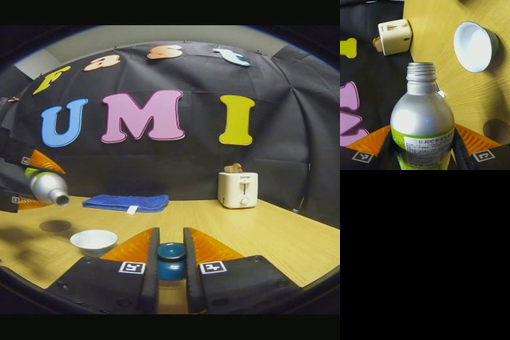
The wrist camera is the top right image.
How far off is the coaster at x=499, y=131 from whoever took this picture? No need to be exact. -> 0.21 m
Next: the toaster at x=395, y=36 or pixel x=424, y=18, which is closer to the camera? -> Pixel x=424, y=18
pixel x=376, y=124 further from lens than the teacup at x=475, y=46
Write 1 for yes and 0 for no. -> 1
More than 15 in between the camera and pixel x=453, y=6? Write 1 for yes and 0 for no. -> 0
